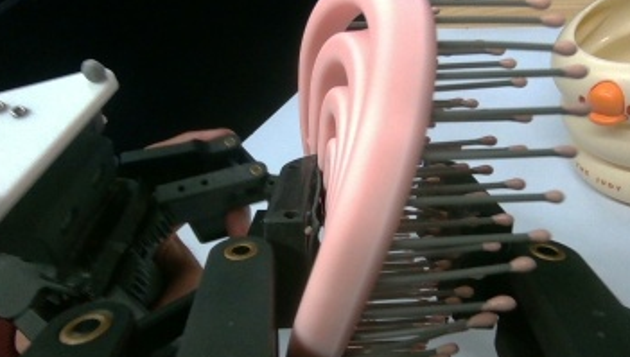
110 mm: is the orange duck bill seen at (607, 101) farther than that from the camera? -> yes
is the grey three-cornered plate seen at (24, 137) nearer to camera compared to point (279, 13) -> yes
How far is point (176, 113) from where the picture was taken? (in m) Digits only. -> 1.080
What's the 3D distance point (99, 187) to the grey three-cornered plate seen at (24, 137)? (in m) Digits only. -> 0.037
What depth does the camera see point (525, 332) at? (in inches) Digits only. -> 2.6
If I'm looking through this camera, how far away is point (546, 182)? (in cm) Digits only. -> 26.3
